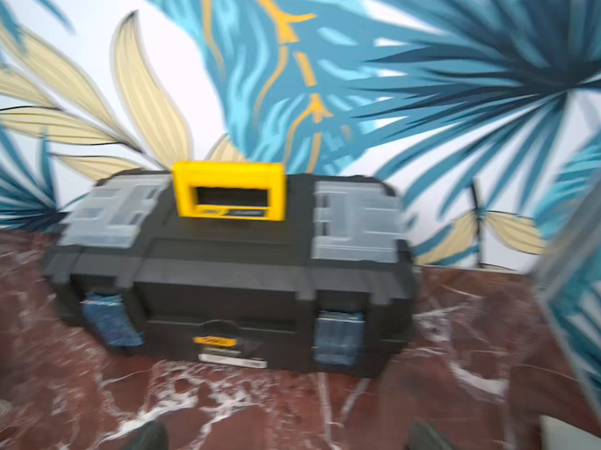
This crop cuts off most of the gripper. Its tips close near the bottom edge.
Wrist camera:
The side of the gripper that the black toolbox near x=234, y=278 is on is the left.
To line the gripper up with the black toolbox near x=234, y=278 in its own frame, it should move 52 mm to the left and 61 mm down.
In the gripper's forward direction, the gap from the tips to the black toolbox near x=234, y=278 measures 203 mm.
